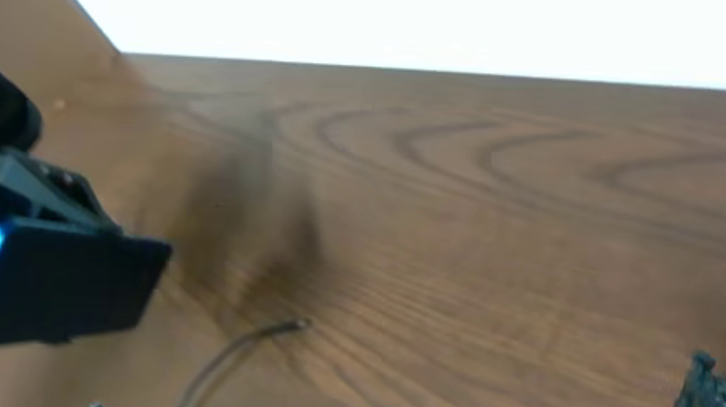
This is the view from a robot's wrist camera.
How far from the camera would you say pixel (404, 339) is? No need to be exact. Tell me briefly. Looks like 16 inches.
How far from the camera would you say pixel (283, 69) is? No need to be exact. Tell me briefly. Looks like 29 inches.
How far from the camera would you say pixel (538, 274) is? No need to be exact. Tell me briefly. Looks like 15 inches.
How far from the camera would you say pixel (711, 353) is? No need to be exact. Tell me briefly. Looks like 12 inches.
